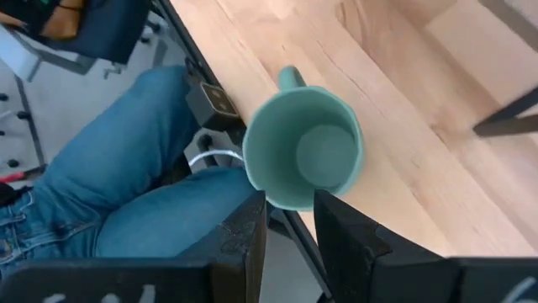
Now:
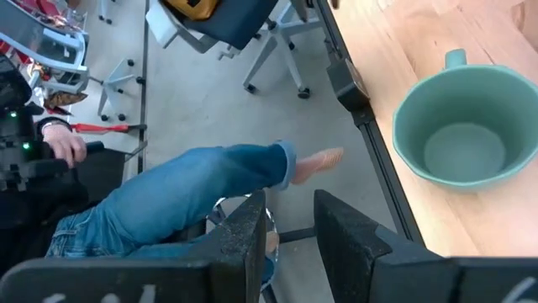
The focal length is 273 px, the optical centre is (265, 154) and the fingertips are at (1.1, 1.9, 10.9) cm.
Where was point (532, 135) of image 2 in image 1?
[356, 131]
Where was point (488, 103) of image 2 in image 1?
[327, 111]
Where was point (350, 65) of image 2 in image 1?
[207, 88]
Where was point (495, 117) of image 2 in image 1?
[337, 119]
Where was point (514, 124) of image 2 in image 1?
[347, 123]
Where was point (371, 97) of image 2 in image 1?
[240, 113]
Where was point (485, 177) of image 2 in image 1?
[350, 169]
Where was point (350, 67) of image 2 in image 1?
[208, 91]
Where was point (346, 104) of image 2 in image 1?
[214, 128]
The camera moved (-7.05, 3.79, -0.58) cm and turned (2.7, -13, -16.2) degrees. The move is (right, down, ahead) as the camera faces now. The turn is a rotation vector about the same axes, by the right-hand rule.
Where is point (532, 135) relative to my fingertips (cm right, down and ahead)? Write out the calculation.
Match in image 1: (356, 131)
Lens distortion: small
Corrected for the turn = (356, 131) rotated by (-2.7, 13, 16.2) degrees = (432, 181)
Parallax in x = 432 - 532 = -100 px
Pixels from centre = 432 - 265 = 167 px
Depth = (focal length · move right - pixels from centre · move ahead) / parallax = (273 · (-7.05) - 167 · (-0.58)) / (-100) = (-1924.65 - (-96.86)) / (-100) = -1827.79 / (-100) = 18.3 cm
Right of the camera ≈ 18.1 cm
Down from the camera ≈ -1.3 cm
Offset = (right, down, depth) - fingertips = (18.1, -1.3, 18.3) - (1.1, 1.9, 10.9) = (17.0, -3.2, 7.4) cm
Between the fingers? no
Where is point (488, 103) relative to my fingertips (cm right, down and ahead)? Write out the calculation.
Match in image 1: (327, 111)
Lens distortion: small
Corrected for the turn = (327, 111) rotated by (-2.7, 13, 16.2) degrees = (404, 151)
Parallax in x = 404 - 488 = -84 px
Pixels from centre = 404 - 265 = 139 px
Depth = (focal length · move right - pixels from centre · move ahead) / parallax = (273 · (-7.05) - 139 · (-0.58)) / (-84) = (-1924.65 - (-80.62)) / (-84) = -1844.03 / (-84) = 22.0 cm
Right of the camera ≈ 18.3 cm
Down from the camera ≈ -4.1 cm
Offset = (right, down, depth) - fingertips = (18.3, -4.1, 22.0) - (1.1, 1.9, 10.9) = (17.2, -6.0, 11.1) cm
Between the fingers? no
